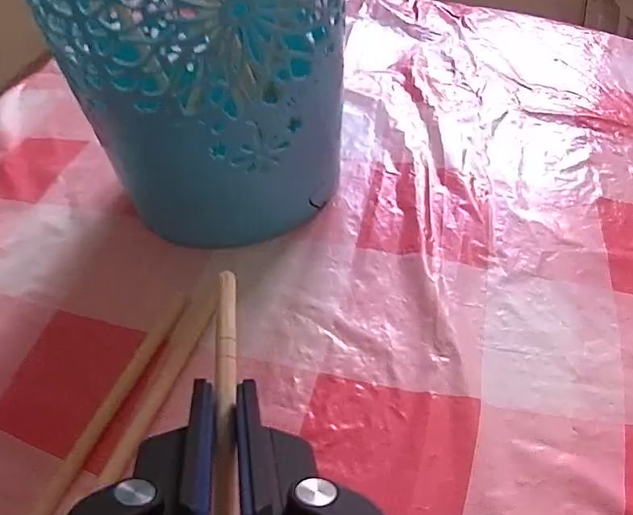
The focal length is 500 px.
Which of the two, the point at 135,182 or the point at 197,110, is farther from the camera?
the point at 135,182

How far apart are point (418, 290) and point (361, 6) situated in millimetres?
288

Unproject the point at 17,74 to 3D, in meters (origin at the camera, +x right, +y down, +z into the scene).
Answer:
(-0.918, -0.598, 1.283)

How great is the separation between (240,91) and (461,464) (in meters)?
0.137

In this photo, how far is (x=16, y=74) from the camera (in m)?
1.283

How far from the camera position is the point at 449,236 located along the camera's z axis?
0.205 m

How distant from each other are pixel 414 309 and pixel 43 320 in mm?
150

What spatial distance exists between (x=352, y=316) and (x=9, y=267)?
0.531ft

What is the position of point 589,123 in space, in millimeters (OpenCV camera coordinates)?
(166, -80, 258)

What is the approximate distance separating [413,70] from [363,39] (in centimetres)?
5.6

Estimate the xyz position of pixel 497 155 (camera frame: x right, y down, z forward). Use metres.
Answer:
(0.094, -0.052, 0.240)

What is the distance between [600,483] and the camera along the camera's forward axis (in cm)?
13.1

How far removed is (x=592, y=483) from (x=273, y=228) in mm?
157

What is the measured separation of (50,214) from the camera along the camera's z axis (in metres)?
0.228

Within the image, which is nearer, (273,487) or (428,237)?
(273,487)

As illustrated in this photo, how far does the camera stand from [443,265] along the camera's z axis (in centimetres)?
19.4

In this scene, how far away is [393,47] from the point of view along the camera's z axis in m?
0.322

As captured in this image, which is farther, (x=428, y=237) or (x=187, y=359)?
(x=428, y=237)

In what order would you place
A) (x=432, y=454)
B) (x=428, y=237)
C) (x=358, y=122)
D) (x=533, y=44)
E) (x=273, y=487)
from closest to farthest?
1. (x=273, y=487)
2. (x=432, y=454)
3. (x=428, y=237)
4. (x=358, y=122)
5. (x=533, y=44)

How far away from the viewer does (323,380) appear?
164mm

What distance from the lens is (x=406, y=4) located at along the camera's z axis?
14.77 inches

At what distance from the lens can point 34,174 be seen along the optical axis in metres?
0.252

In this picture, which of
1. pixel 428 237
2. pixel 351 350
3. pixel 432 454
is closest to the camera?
pixel 432 454
